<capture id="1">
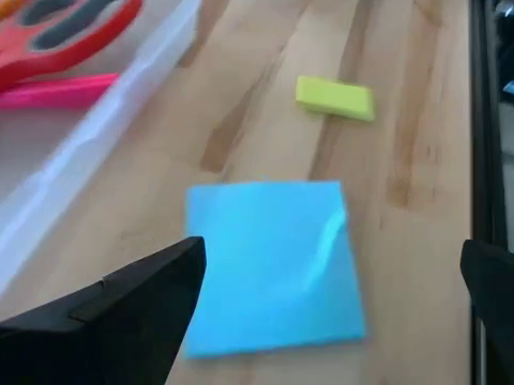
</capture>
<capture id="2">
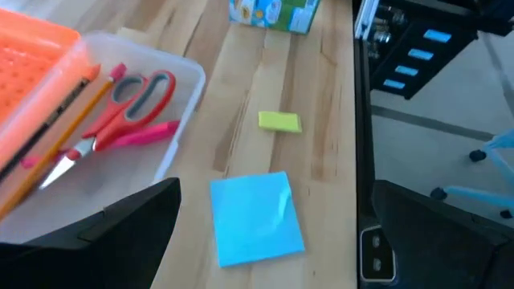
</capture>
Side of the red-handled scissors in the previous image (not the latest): left.
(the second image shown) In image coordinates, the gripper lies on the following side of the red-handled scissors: right.
